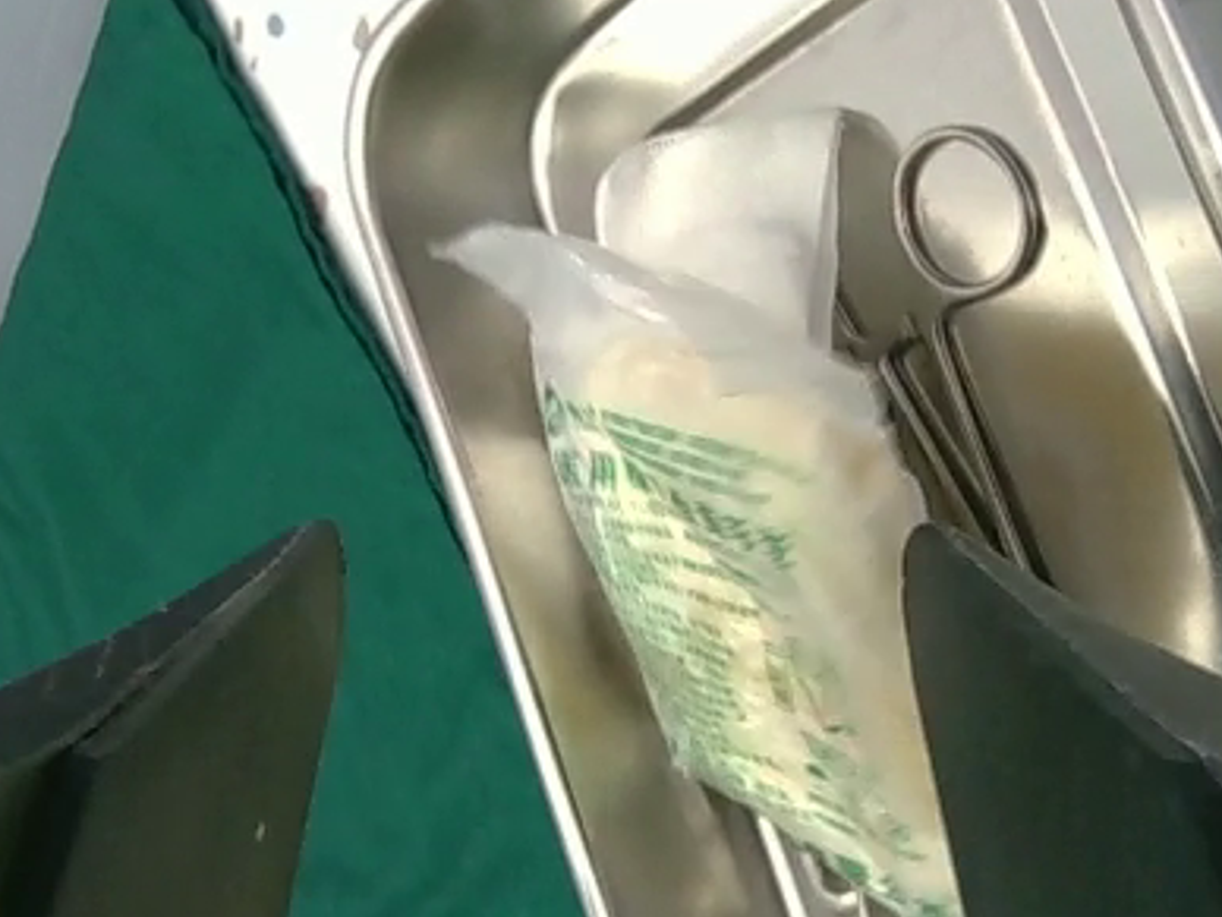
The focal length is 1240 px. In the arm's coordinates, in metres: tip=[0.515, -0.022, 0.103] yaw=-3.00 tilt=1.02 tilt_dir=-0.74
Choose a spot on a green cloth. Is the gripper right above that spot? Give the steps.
Green cloth: at (184, 395)
Spot straight below the gripper: (734, 527)
Gap right in the picture ≈ -0.290 m
Gap up in the picture ≈ -0.018 m (measured parallel to the ground, though from here the point appears above the landing spot)
Picture right, in the arm's axes = (cos(yaw), sin(yaw)) = (cos(-3.00), sin(-3.00)) = (-0.990, -0.141)
Picture up, in the arm's axes = (-sin(yaw), cos(yaw)) = (0.141, -0.990)
Move = gap right · picture right + gap up · picture up = -0.290 · (-0.990, -0.141) + (-0.018) · (0.141, -0.990) = (0.285, 0.059) m
New position = tip + move = (0.515, -0.022) + (0.285, 0.059) = (0.800, 0.037) m
Length of the move = √(0.285² + 0.059²) = 0.291 m
Lined up (within 0.02 m)? 0.291 ≥ 0.02, so no
